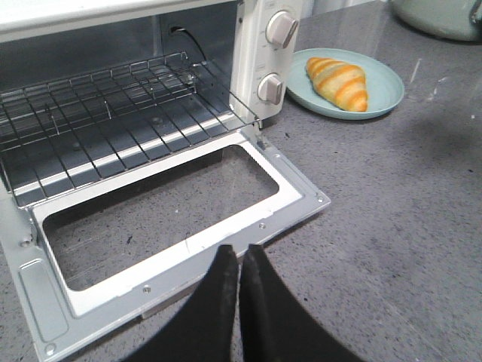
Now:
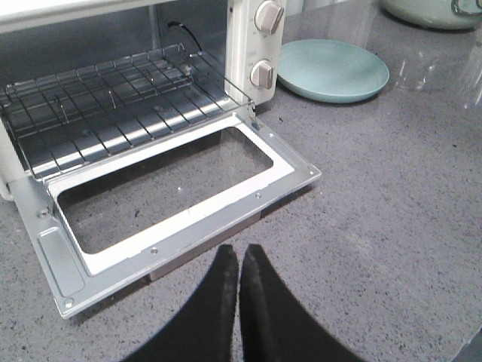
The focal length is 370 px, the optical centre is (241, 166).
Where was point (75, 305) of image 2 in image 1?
[57, 353]
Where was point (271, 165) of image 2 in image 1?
[276, 190]
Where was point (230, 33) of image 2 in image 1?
[237, 45]
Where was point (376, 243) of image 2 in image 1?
[387, 280]
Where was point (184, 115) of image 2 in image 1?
[182, 131]
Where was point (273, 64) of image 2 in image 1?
[283, 78]
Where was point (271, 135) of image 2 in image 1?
[277, 156]
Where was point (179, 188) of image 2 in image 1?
[177, 210]
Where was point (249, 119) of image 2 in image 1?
[254, 137]
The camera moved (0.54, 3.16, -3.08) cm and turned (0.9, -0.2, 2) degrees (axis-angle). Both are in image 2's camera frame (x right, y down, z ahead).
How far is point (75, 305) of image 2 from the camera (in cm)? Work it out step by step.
Same point in image 1: (57, 353)
Lens distortion: small
With the camera's turn undone = (57, 353) rotated by (-0.9, 0.2, -2) degrees = (64, 366)
Parallax in y = 366 - 305 = 61 px
Pixels from centre = 366 - 166 = 200 px
Depth = (focal length · move down - pixels from centre · move ahead) / parallax = (370 · 3.16 - 200 · (-3.08)) / 61 = (1169.2 - (-616)) / 61 = 1785.2 / 61 = 29.3 cm
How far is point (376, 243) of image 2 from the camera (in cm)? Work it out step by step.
Same point in image 1: (387, 280)
Lens distortion: small
With the camera's turn undone = (387, 280) rotated by (-0.9, 0.2, -2) degrees = (393, 281)
Parallax in y = 281 - 243 = 38 px
Pixels from centre = 281 - 166 = 115 px
Depth = (focal length · move down - pixels from centre · move ahead) / parallax = (370 · 3.16 - 115 · (-3.08)) / 38 = (1169.2 - (-354.2)) / 38 = 1523.4 / 38 = 40.1 cm
